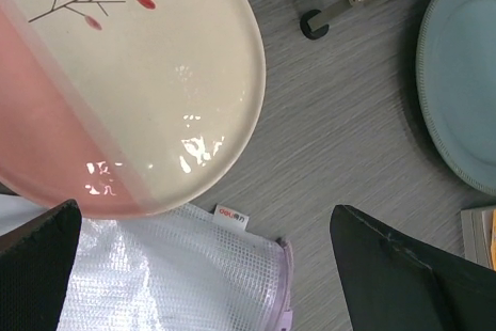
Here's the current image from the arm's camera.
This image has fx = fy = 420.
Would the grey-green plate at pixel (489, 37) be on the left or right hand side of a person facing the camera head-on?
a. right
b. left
b.
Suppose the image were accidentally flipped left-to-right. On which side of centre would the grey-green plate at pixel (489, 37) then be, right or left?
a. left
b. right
a.
